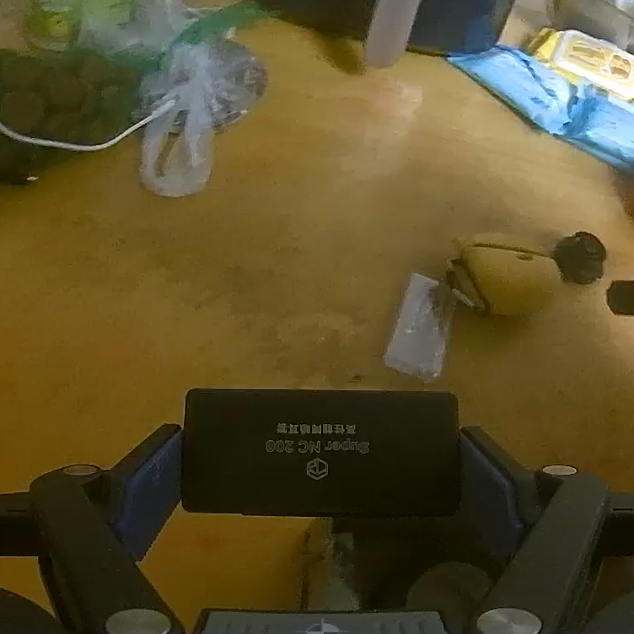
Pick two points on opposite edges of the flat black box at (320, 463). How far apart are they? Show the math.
True span ≈ 2.8 cm
Endpoints: (320, 517), (322, 390)
Span in the image = √((322 − 320)² + (517 − 390)²) = 127 px
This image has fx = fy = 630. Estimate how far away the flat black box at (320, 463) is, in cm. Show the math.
Depth = focal length × true span / span in the image = 630 × 2.8 / 127 = 13.9 cm
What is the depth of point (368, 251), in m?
0.403
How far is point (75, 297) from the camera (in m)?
0.337
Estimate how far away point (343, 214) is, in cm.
41.6
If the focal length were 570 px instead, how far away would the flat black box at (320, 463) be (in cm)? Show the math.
Depth = focal length × true span / span in the image = 570 × 2.8 / 127 = 12.6 cm
